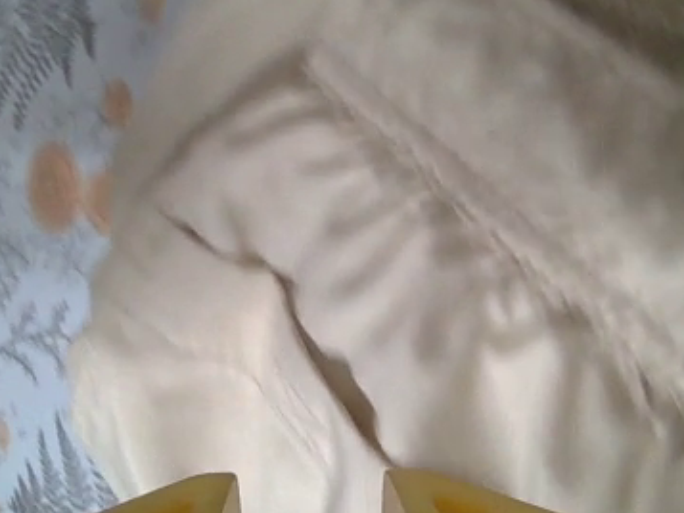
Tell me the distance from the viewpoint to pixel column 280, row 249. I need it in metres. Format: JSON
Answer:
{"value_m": 0.173}
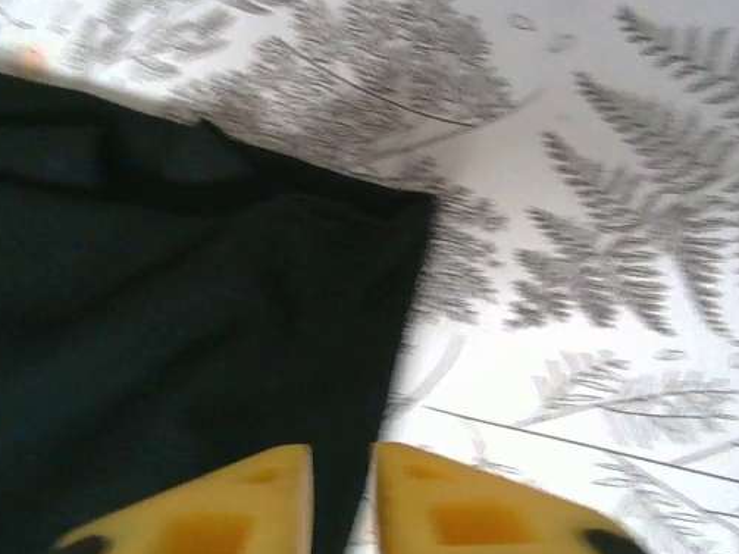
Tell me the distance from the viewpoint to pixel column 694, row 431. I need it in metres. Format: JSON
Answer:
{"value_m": 0.154}
